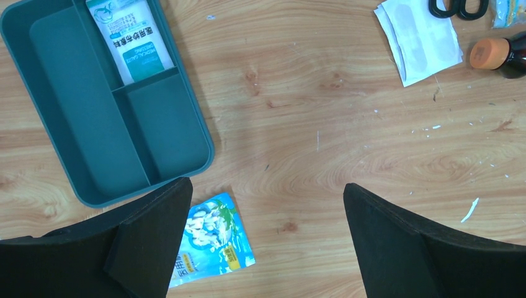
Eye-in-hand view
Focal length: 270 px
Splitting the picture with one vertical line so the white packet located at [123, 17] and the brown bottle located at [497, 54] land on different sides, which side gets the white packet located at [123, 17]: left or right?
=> left
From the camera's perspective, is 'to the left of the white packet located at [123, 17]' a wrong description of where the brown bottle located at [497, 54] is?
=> yes
